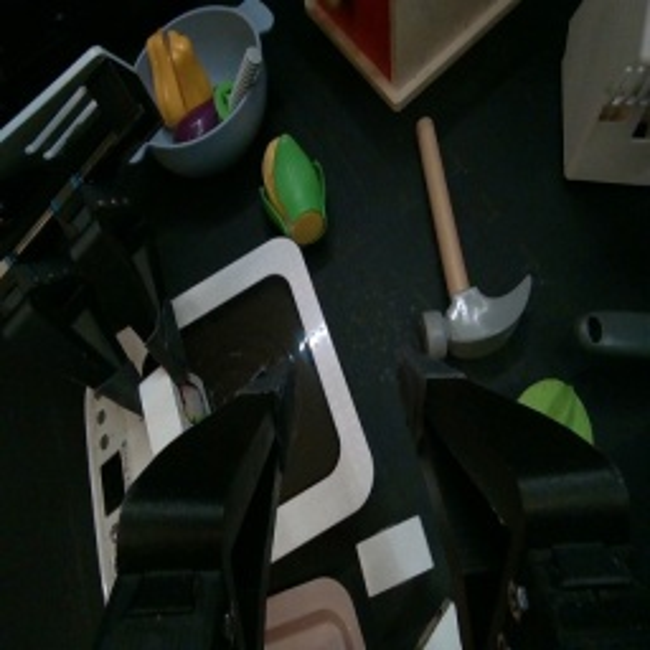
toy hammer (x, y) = column 458, row 267
